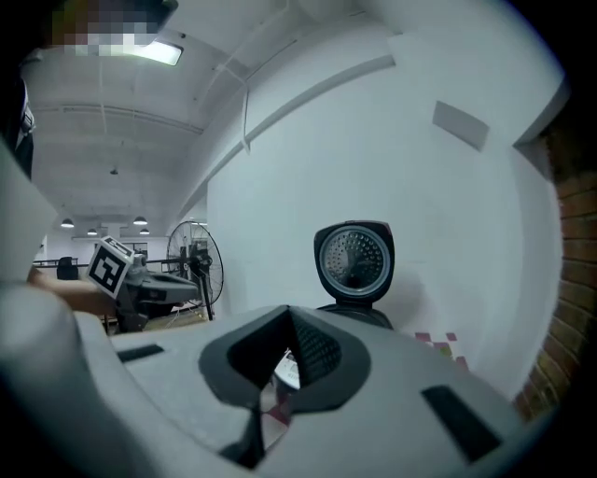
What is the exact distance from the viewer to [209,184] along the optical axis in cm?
168.0

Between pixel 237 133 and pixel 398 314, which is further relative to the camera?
pixel 237 133

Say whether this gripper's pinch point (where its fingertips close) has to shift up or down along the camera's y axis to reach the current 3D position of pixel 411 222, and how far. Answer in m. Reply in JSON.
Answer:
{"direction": "up", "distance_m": 0.115}

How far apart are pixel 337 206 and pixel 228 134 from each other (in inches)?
59.16

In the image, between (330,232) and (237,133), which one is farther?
(237,133)

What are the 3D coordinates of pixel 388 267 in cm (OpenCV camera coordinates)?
(28.2, 8.6, 36.4)

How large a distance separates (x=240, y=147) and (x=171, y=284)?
1389mm

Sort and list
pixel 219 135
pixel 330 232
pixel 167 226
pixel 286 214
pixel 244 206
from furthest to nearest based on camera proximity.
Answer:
pixel 167 226, pixel 219 135, pixel 244 206, pixel 286 214, pixel 330 232

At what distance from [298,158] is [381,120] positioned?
48.4 centimetres

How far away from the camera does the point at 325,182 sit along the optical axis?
68.0 cm

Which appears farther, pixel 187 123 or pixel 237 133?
pixel 187 123

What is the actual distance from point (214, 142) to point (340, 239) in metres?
2.089

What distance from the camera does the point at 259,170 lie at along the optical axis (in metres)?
0.999

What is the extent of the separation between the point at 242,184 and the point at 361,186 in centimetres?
98.0

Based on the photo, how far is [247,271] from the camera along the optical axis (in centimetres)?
110.9

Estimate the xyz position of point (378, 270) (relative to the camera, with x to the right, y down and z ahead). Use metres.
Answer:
(0.264, 0.098, 0.390)

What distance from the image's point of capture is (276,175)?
35.08 inches

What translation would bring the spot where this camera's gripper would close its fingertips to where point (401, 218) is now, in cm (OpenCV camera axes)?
(44.1, -13.1, 37.0)

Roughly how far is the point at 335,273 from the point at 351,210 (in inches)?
11.92

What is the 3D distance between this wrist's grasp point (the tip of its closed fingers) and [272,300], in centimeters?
91.3

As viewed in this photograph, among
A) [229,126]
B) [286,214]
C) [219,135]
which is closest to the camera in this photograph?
[286,214]

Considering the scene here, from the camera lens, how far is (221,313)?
1.518m

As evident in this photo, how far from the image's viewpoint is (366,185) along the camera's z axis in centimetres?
55.8

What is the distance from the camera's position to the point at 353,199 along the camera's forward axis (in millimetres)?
599

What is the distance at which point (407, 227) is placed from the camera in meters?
0.463

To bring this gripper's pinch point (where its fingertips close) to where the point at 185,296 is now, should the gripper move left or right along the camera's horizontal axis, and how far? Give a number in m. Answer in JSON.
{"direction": "left", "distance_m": 0.167}

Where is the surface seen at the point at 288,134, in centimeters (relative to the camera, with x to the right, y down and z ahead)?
(-2.6, -69.7, 82.2)
